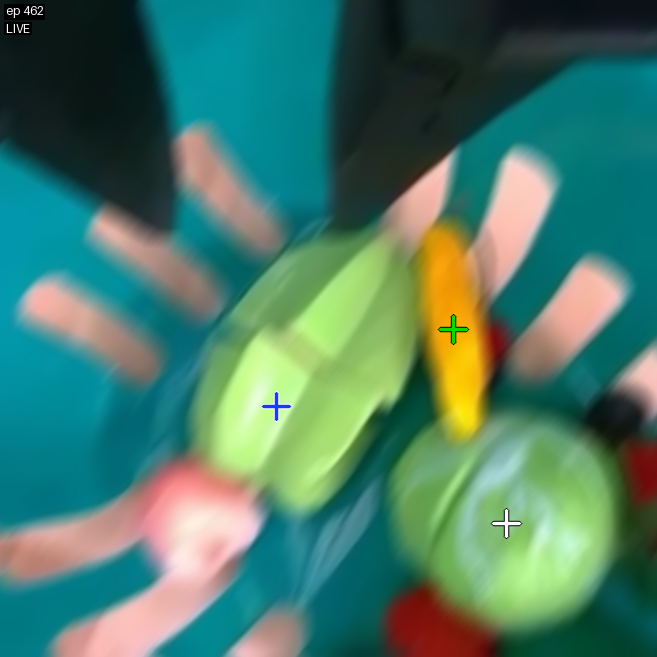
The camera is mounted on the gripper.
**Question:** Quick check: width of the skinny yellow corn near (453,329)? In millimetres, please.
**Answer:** 13 mm

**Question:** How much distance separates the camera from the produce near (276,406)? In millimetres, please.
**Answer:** 164 mm

